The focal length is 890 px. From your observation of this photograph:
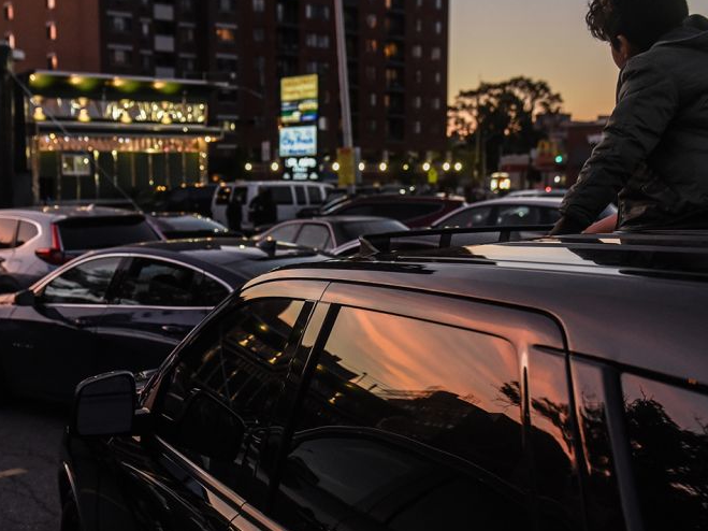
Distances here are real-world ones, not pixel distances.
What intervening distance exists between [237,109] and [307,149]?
44.2 metres

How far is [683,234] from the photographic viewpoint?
76.9 inches

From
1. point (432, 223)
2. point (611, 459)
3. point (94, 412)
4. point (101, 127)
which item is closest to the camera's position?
point (611, 459)

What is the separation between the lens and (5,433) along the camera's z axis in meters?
6.77

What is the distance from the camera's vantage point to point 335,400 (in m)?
1.83

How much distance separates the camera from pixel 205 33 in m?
77.8

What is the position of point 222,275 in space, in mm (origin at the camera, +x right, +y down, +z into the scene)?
(-907, 71, 6139)

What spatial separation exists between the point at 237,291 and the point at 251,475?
589mm

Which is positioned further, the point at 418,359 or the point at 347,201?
the point at 347,201

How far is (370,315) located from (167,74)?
186 feet

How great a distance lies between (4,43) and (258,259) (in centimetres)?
2519

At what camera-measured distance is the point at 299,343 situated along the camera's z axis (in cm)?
198

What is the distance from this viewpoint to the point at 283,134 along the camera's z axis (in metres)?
37.3

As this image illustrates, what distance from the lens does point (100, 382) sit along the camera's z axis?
263cm

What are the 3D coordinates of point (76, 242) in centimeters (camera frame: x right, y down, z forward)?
(-330, -28, 1041)

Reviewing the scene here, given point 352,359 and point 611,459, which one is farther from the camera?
point 352,359

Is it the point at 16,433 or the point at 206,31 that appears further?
the point at 206,31

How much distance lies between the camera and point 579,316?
4.20 ft

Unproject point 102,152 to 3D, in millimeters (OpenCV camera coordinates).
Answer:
(-13355, -6040, 46589)

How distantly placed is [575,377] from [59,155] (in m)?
49.1

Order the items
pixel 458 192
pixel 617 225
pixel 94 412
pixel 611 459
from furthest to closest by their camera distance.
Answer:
pixel 458 192 > pixel 617 225 > pixel 94 412 > pixel 611 459

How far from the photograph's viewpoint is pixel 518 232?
3.78 m

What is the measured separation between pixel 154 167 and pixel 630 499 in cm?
4869
